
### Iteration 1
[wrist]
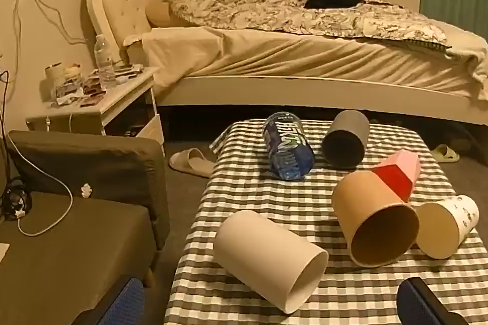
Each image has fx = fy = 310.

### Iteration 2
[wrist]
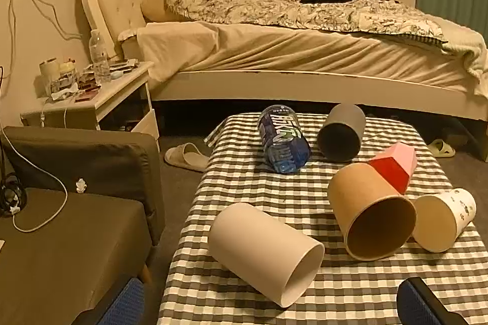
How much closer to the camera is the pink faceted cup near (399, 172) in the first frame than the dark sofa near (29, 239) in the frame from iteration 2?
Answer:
209 mm
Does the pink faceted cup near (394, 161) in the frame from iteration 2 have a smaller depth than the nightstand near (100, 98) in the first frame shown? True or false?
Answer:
true
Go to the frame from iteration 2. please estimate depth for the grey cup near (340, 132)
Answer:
approximately 467 mm
